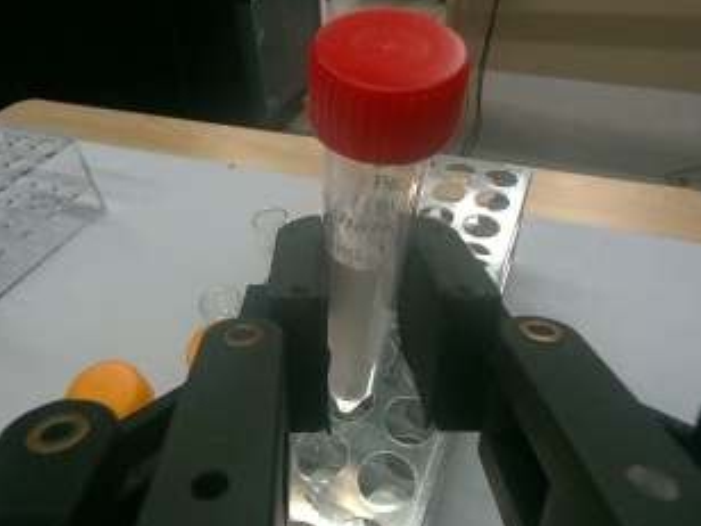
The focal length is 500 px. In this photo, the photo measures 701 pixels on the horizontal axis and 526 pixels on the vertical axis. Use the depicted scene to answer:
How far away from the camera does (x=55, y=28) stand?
1132mm

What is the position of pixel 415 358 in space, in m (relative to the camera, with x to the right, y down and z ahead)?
(0.012, 0.017, 0.090)

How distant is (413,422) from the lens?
176 millimetres

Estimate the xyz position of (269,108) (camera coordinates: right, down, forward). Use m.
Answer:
(-0.287, -0.546, 1.737)

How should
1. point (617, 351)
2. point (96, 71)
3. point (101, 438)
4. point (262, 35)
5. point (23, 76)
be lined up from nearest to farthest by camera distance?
point (101, 438) < point (617, 351) < point (23, 76) < point (96, 71) < point (262, 35)

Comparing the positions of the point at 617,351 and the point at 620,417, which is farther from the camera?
the point at 617,351

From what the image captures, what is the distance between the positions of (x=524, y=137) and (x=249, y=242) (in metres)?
1.65

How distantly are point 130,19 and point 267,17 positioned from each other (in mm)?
463

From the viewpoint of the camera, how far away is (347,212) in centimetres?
7.4

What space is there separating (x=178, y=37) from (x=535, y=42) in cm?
98.7

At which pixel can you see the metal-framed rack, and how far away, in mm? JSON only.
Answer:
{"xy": [392, 447], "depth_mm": 169}

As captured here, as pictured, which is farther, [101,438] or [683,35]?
[683,35]

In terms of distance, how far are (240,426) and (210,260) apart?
31.4cm

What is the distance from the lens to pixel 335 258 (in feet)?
0.28

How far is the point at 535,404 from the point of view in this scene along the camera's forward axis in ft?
0.20

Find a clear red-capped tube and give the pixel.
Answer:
(369, 183)

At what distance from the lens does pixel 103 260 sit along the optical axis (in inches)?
14.16

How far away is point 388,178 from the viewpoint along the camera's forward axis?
68 mm

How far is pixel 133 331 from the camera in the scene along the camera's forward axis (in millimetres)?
308
